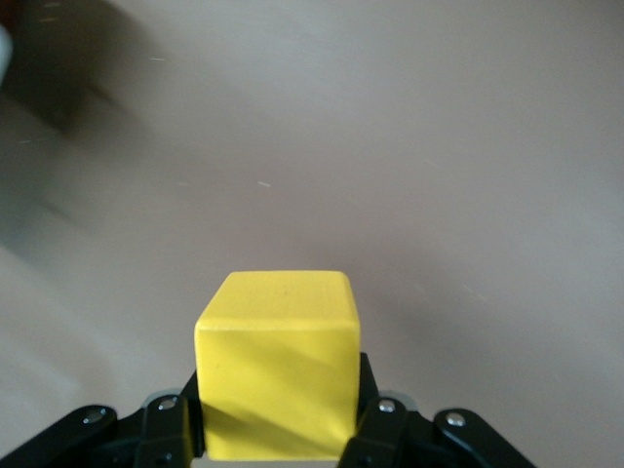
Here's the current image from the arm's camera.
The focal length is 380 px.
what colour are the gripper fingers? Black
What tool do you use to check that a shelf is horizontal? A spirit level
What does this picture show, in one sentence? A black gripper with a yellow block between its fingers, over a plain greyish surface.
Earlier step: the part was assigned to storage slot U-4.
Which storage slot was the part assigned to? The part was assigned to slot U-4.
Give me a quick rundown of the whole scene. A yellow block with rounded edges sits between two black gripper fingers at the bottom of the view. Behind it is a plain, blurry greyish surface with a few small light marks. There's a dark shadowy patch in the top left corner.
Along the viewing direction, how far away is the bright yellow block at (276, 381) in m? about 0.116 m
